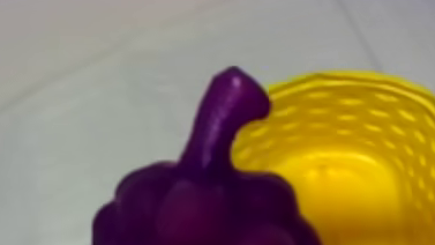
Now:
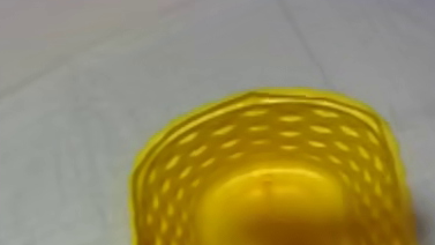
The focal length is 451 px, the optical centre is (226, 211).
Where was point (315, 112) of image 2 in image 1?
[376, 96]
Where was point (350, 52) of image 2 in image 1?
[399, 42]
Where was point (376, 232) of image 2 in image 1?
[431, 215]
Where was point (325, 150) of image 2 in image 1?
[381, 135]
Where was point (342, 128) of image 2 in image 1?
[399, 112]
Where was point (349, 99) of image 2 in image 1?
[409, 83]
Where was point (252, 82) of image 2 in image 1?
[305, 68]
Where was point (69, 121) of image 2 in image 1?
[119, 104]
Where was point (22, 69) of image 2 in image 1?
[70, 52]
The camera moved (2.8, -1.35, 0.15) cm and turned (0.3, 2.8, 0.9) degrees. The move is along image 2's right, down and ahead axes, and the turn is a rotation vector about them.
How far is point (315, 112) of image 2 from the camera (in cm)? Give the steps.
In image 1: (376, 96)
Lens distortion: too large to triangulate
Estimated depth ~ 30.5 cm
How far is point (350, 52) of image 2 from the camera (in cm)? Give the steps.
In image 1: (399, 42)
Lens distortion: too large to triangulate
Estimated depth ~ 39.6 cm
